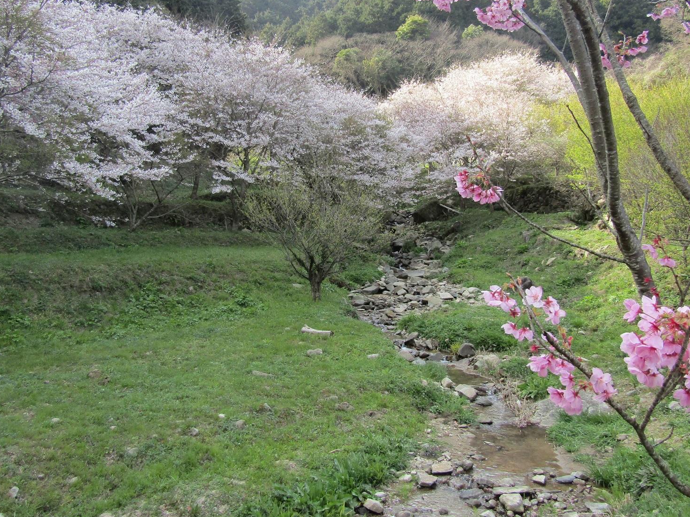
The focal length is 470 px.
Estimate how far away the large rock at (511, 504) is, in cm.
459.8
